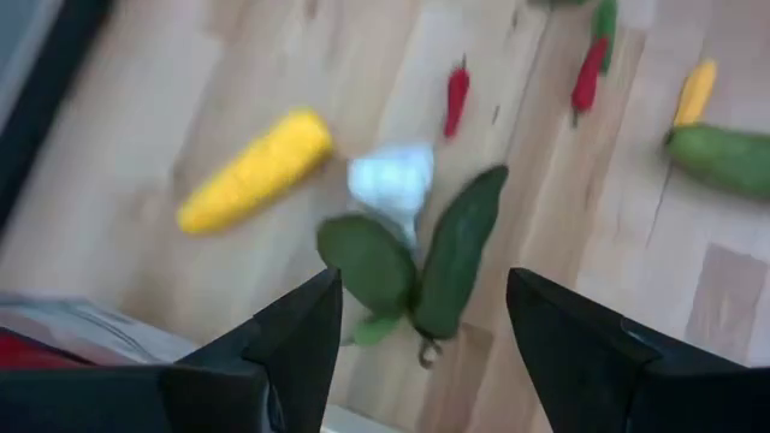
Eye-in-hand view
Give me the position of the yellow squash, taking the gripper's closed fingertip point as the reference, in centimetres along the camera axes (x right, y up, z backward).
-9.7, 5.0, -14.4
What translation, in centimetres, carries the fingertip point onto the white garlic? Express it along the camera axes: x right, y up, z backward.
-0.8, 4.2, -12.7
